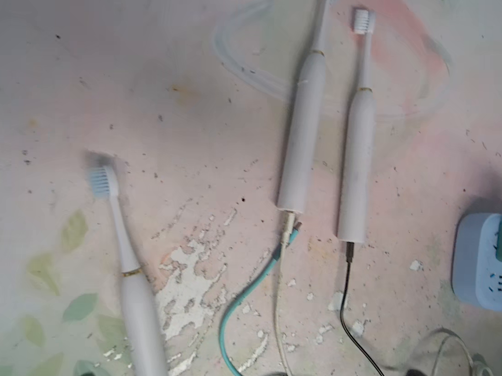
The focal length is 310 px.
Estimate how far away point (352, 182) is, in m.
0.286
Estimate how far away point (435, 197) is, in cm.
33.7
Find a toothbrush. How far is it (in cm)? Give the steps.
Location: (136, 293)
Endpoints: (123, 314), (155, 307)
Apparent size = √((155 - 123)² + (314 - 307)²) = 33 px
Physical size ≈ 2.3 cm
Depth = focal length × physical size / apparent size = 310 × 2.3 / 33 = 21.6 cm
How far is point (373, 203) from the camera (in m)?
0.312
